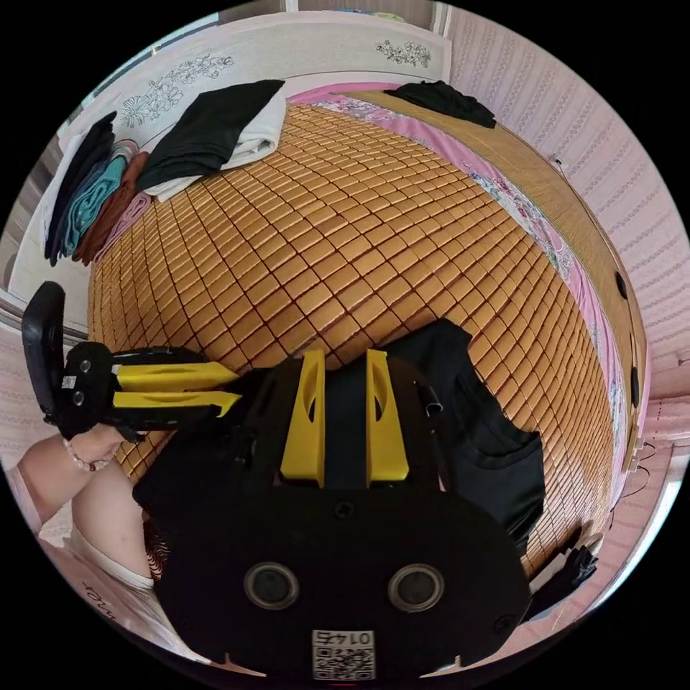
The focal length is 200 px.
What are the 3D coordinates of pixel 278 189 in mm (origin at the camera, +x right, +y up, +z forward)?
(-99, 238, 228)

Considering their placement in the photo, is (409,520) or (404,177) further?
(404,177)

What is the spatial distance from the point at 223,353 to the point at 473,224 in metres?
0.379

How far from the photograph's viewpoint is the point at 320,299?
202 millimetres

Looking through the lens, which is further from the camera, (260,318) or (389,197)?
(389,197)

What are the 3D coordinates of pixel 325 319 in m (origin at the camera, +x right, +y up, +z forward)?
(-0.020, 0.033, 0.199)

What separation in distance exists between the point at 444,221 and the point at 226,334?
317 millimetres

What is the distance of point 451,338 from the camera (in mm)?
193

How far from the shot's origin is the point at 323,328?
198 mm

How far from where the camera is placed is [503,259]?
222mm

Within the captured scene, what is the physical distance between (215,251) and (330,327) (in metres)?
0.189

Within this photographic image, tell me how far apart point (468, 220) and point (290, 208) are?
25.9cm

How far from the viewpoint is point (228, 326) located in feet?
0.636

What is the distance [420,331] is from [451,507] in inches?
6.78

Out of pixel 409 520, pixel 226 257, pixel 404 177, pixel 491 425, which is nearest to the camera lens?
pixel 409 520

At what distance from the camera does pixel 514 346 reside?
0.655 feet

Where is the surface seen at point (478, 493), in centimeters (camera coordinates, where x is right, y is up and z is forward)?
(15.3, -16.3, 16.8)

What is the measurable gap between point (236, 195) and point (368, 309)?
0.278 m

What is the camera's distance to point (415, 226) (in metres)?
0.222

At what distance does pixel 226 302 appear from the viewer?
198 millimetres

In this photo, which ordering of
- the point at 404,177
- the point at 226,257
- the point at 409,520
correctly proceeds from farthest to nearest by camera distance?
the point at 404,177 → the point at 226,257 → the point at 409,520

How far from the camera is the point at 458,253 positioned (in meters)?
0.220

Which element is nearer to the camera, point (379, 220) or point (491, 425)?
point (491, 425)
